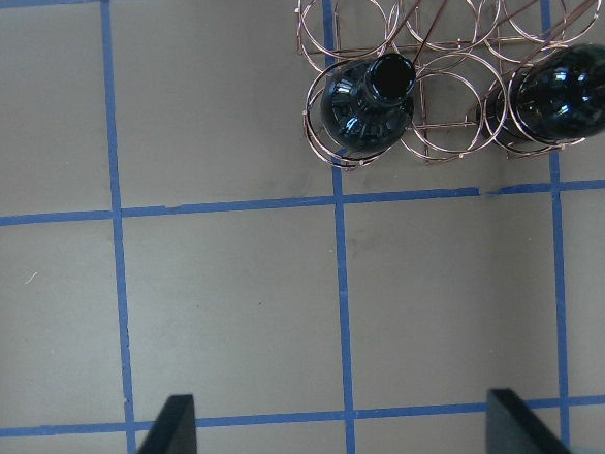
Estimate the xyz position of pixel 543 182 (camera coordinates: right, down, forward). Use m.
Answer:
(0.265, -0.049, 0.521)

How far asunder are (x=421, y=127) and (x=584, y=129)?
182 millimetres

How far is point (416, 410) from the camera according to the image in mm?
532

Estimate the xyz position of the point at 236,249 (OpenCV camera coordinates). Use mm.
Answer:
(-73, 25, 529)

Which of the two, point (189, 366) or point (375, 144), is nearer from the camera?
point (375, 144)

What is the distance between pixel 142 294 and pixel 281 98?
0.27 meters

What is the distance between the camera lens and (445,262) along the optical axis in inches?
20.71

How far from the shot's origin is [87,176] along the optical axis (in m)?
0.53

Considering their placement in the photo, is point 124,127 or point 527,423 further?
point 124,127

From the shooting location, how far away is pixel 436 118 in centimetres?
51.9

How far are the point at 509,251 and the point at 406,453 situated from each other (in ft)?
0.83

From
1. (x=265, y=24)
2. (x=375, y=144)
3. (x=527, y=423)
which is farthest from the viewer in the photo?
(x=265, y=24)

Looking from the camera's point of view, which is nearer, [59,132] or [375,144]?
[375,144]

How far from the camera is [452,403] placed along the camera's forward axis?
1.742ft

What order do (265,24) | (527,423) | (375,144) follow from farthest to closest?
(265,24) → (375,144) → (527,423)

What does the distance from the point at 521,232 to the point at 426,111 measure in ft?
0.56

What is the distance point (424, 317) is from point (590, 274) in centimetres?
18.8

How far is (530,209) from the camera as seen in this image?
523mm

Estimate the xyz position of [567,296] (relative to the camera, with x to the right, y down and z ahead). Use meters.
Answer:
(0.293, 0.077, 0.525)

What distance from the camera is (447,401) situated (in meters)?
0.53

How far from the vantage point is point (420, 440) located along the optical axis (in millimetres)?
533

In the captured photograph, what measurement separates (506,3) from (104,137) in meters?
0.46

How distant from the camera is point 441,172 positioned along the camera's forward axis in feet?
1.72
